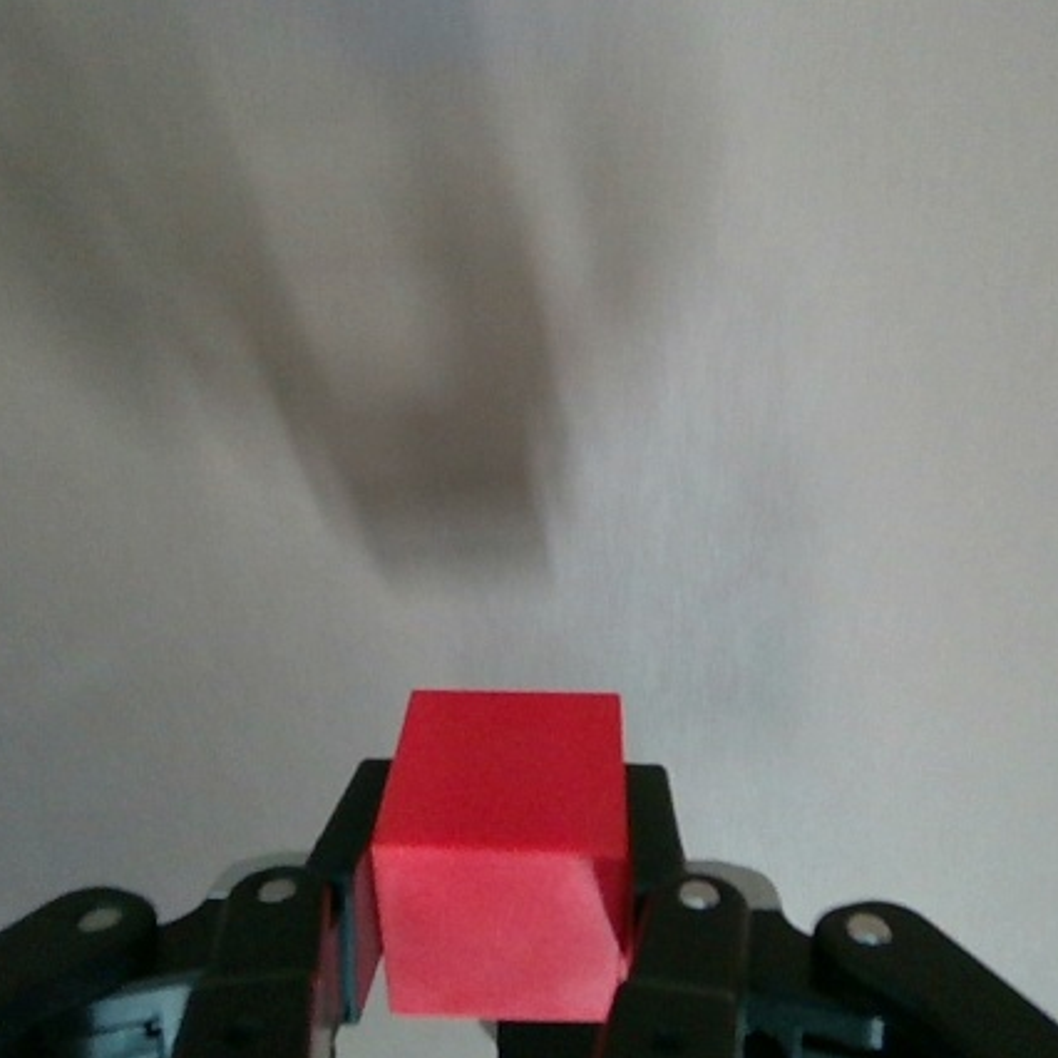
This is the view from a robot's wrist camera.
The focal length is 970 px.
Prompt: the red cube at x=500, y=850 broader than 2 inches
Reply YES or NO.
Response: NO

